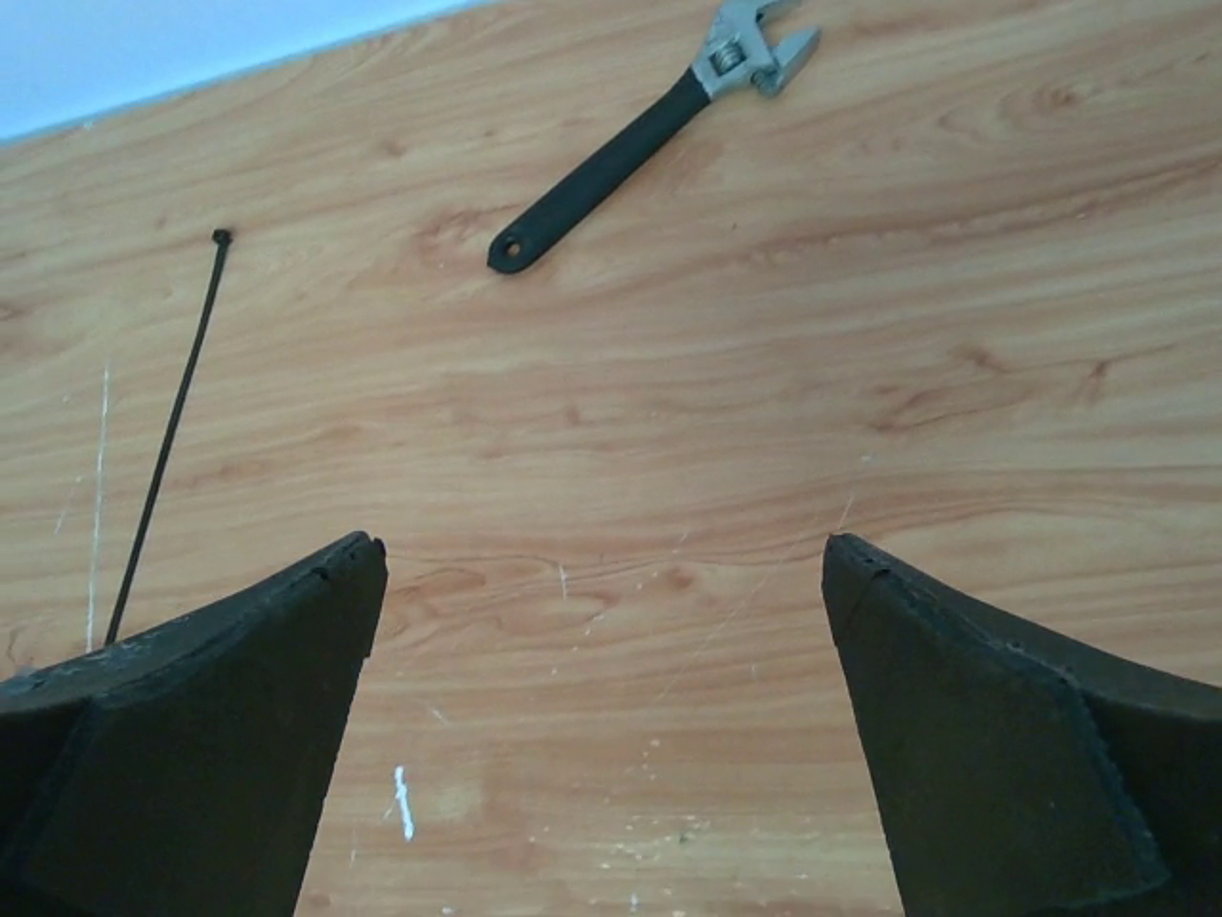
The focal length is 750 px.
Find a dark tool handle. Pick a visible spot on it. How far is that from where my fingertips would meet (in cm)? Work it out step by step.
Where the fingertips would meet: pixel (573, 551), depth ≈ 14.9 cm
Dark tool handle: pixel (587, 186), depth ≈ 34.6 cm
Forward = object depth - fingertip depth = 34.6 - 14.9 = 19.7 cm
Right of the fingertips ≈ -0.2 cm
Down from the fingertips ≈ -14.4 cm
Straight-line distance = sqrt(forward^2 + right^2 + down^2) = sqrt(19.7^2 + (-0.2)^2 + (-14.4)^2) = 24.4 cm
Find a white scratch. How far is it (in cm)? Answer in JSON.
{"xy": [100, 469], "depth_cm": 37.9}
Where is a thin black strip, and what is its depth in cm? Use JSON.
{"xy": [222, 237], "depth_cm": 40.4}
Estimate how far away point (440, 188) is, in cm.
38.0
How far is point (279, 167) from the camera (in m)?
0.417
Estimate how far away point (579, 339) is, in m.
0.329
